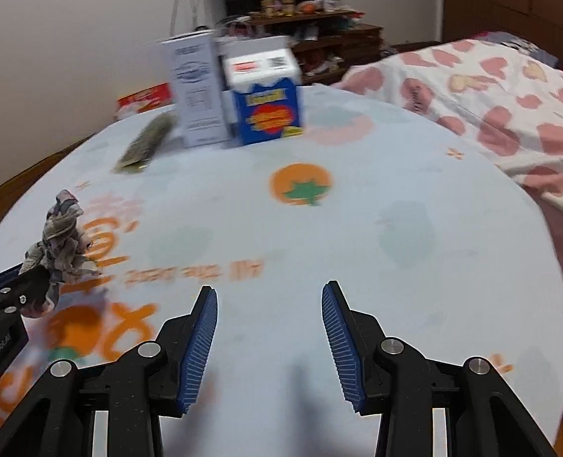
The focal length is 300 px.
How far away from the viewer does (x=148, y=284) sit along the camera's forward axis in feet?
0.676

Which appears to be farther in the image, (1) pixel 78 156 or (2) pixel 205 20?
(2) pixel 205 20

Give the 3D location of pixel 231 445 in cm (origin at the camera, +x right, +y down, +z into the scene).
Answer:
(-2.4, 11.3, 12.6)

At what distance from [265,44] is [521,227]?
0.313 meters

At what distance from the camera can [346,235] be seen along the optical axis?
22.2cm

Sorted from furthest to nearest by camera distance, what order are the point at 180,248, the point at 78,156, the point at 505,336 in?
the point at 78,156, the point at 180,248, the point at 505,336

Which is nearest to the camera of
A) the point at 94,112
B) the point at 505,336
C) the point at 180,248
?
the point at 505,336

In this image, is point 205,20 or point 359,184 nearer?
point 359,184

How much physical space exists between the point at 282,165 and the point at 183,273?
143mm

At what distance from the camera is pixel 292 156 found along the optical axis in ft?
0.990

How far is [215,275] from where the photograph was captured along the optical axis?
208 mm

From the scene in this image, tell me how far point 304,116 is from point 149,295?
0.896 ft

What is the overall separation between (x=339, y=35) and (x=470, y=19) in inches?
88.68

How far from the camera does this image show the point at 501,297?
0.530 feet

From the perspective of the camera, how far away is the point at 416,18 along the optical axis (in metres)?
2.667

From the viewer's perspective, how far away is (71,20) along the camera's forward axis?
1164 millimetres

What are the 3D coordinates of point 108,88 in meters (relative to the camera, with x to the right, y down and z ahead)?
(-1.111, -0.902, 1.591)

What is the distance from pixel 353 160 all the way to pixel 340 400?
217 millimetres

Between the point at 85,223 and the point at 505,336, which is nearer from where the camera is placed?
the point at 505,336

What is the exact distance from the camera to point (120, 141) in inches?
14.27

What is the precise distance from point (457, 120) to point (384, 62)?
0.293 meters

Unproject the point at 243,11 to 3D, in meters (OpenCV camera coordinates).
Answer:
(-0.233, -1.431, 1.627)

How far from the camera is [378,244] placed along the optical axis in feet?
0.697
